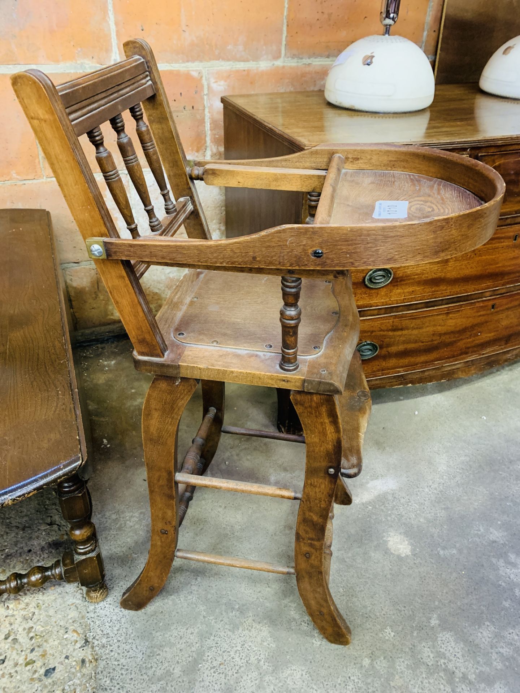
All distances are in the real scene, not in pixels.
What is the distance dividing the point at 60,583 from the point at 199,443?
541 millimetres

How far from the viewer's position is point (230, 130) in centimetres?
190

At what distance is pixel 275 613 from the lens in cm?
132

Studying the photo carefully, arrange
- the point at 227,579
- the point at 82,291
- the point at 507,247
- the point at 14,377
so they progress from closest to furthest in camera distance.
the point at 14,377
the point at 227,579
the point at 507,247
the point at 82,291

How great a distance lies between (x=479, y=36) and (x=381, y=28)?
420mm

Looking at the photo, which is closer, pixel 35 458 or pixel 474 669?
pixel 35 458

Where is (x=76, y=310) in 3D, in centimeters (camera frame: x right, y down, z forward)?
(-82, -16, 224)

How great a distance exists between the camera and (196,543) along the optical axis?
4.88 ft

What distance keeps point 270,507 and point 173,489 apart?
58 cm

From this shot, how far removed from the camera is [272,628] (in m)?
1.28

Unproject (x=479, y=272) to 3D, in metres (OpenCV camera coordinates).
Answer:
(0.75, -0.25, 1.73)

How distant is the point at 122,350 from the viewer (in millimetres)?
2316

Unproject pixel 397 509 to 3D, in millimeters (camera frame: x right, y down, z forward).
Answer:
(441, 521, 1613)

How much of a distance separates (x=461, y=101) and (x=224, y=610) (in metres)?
1.87

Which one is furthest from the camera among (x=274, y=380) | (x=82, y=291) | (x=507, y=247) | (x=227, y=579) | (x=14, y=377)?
(x=82, y=291)

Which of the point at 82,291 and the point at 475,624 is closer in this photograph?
the point at 475,624

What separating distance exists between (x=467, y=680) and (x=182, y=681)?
0.67 m

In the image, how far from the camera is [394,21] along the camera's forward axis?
63.1 inches

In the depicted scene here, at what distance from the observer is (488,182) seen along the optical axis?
3.04ft

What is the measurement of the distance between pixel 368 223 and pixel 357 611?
1.02 metres

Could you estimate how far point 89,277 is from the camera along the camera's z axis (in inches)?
85.7

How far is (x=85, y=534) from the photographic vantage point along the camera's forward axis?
122cm
